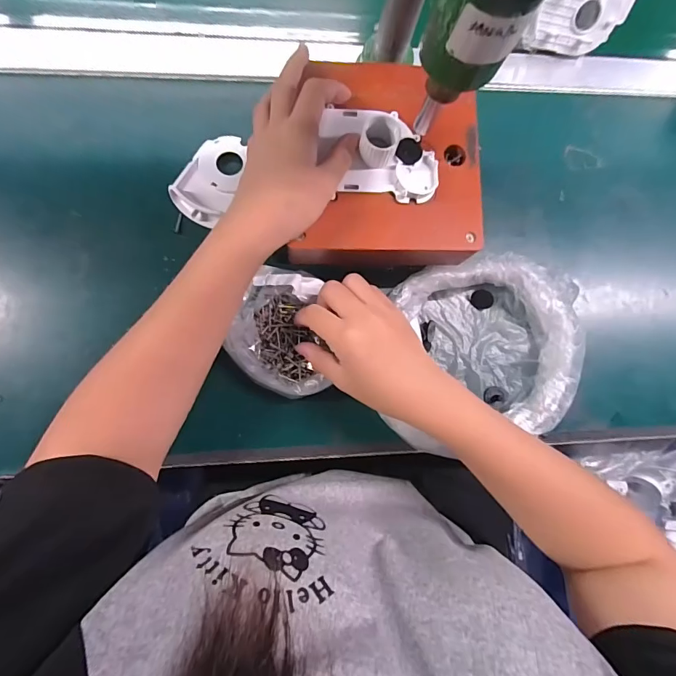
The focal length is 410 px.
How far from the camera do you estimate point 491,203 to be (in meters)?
0.399

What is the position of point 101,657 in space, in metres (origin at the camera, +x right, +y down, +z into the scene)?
(-0.102, 0.137, 0.175)

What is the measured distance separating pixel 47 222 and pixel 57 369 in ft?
0.415

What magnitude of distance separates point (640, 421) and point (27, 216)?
1.901 feet

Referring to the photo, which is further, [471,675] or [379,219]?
[379,219]

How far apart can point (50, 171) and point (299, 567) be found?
38.0 centimetres

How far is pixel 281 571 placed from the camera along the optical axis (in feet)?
0.773

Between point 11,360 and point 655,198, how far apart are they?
61.5cm

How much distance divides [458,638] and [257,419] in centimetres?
21.2

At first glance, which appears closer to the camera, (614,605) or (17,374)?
(614,605)

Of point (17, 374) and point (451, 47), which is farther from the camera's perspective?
point (17, 374)

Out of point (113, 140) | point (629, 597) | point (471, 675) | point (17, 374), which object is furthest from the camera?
point (113, 140)

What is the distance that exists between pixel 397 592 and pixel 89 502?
0.198 metres

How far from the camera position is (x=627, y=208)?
0.408m

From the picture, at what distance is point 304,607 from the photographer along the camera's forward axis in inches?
8.88

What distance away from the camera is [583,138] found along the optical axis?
1.352ft

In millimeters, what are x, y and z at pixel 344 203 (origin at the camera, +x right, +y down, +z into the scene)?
(5, -101, 307)

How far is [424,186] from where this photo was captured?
309mm

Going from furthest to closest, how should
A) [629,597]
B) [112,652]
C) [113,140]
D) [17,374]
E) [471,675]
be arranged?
[113,140] → [17,374] → [629,597] → [471,675] → [112,652]

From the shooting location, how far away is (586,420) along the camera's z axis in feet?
1.241

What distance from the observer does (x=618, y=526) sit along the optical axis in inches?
11.61

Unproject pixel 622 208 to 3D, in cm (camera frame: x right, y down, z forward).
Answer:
(28.6, -13.0, 40.8)

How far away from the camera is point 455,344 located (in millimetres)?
375
